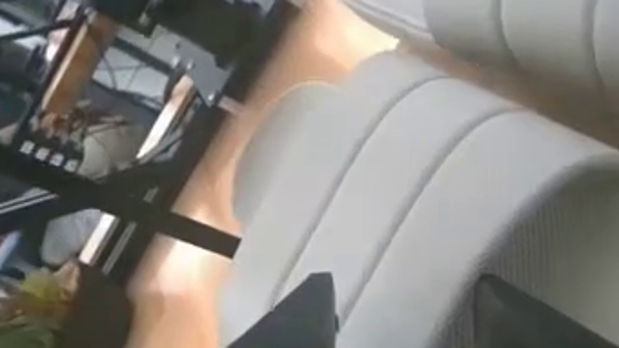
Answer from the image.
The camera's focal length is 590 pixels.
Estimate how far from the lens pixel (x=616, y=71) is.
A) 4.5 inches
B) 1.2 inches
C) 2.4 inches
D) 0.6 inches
A
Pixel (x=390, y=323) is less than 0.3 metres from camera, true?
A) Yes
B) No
A
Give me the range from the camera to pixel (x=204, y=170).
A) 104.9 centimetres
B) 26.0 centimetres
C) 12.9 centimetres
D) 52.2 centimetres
D
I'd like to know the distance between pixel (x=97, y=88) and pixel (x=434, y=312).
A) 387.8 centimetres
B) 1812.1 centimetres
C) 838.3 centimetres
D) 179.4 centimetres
D
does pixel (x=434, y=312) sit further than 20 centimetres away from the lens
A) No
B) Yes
A
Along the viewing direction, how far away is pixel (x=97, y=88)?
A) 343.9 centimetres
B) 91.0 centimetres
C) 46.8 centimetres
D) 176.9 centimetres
D
